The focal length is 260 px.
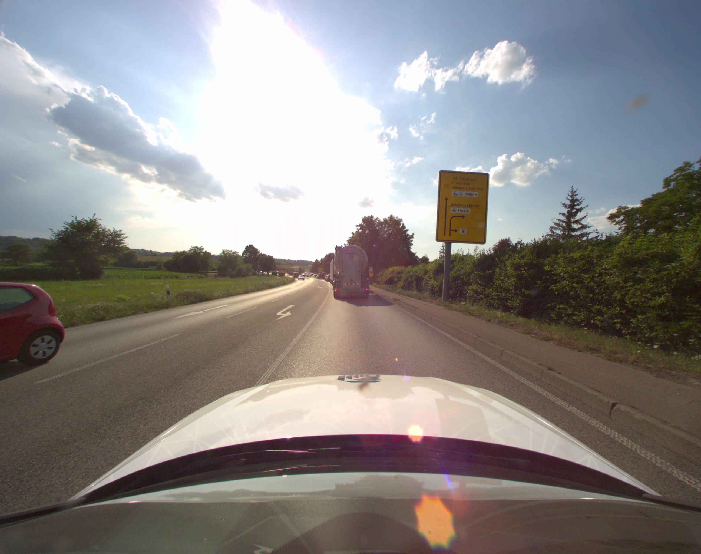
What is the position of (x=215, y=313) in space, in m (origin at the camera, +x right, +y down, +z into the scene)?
(-5.77, 1.55, 10.86)

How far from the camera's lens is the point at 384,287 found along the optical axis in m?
28.1

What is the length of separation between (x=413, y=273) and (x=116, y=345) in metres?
19.1

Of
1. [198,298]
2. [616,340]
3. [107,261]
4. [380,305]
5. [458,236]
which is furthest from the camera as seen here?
[107,261]

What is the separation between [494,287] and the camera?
9779 millimetres

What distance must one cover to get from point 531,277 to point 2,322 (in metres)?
11.2

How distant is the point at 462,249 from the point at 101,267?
50044mm

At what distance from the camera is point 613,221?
101ft

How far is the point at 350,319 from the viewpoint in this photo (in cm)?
941

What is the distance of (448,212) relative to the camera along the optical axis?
42.7ft

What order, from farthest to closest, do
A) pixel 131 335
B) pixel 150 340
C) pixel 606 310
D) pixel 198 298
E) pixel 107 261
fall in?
pixel 107 261, pixel 198 298, pixel 131 335, pixel 150 340, pixel 606 310

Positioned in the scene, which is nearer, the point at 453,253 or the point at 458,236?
the point at 458,236

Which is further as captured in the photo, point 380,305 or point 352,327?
point 380,305

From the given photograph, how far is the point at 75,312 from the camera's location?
5210mm

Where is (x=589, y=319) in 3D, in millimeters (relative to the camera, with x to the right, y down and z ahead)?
(5312, 990, 5937)

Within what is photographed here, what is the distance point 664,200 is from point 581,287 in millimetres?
31717

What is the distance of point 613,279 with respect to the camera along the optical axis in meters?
5.54

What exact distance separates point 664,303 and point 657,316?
415mm

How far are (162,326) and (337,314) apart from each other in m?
5.73

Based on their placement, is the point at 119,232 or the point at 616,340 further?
the point at 119,232

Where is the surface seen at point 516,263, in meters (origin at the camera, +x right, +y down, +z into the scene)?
(5.01, -0.35, 8.15)

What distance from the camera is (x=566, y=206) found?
1327 inches

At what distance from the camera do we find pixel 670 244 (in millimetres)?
5433
